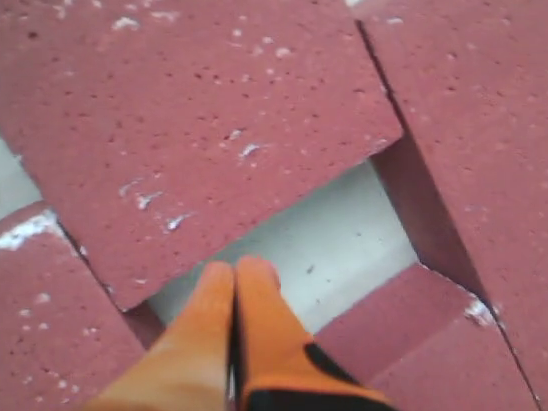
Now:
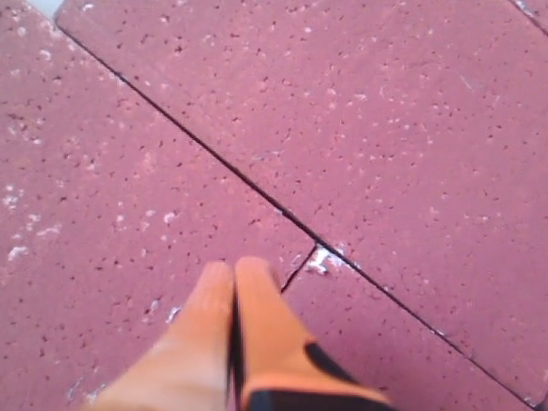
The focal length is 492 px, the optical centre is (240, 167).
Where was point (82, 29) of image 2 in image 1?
[383, 39]
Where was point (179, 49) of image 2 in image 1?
[451, 88]
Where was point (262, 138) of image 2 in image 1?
[480, 193]
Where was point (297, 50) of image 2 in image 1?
[540, 127]
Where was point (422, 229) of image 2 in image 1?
out of view
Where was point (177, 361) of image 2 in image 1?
on the gripper
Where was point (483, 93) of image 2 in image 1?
out of view
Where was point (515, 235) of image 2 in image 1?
out of view
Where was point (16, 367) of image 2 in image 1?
hidden
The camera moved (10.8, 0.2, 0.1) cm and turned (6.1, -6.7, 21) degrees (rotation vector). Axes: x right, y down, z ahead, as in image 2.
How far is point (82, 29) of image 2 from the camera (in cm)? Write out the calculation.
Match in image 1: (383, 39)
Lens distortion: small
Corrected for the turn = (383, 39) rotated by (-6.1, 6.7, -21) degrees = (394, 36)
Parallax in x = 394 - 82 = 312 px
Pixels from centre = 394 - 240 = 154 px
Depth = (focal length * move right - pixels from centre * move ahead) / parallax = (492 * 10.8 - 154 * 0.1) / 312 = (5313.6 - 15.4) / 312 = 5298.2 / 312 = 17.0 cm
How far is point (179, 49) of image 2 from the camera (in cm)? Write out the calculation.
Match in image 1: (451, 88)
Lens distortion: small
Corrected for the turn = (451, 88) rotated by (-6.1, 6.7, -21) degrees = (481, 54)
Parallax in x = 481 - 179 = 302 px
Pixels from centre = 481 - 240 = 241 px
Depth = (focal length * move right - pixels from centre * move ahead) / parallax = (492 * 10.8 - 241 * 0.1) / 302 = (5313.6 - 24.1) / 302 = 5289.5 / 302 = 17.5 cm
